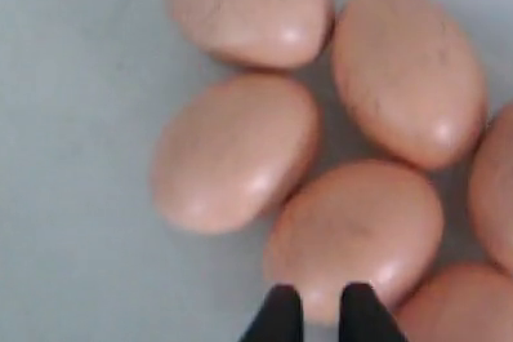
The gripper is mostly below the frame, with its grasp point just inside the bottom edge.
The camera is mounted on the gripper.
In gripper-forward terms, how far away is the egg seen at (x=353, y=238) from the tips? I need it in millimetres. 55 mm
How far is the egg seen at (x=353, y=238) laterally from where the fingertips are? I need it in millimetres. right 10 mm
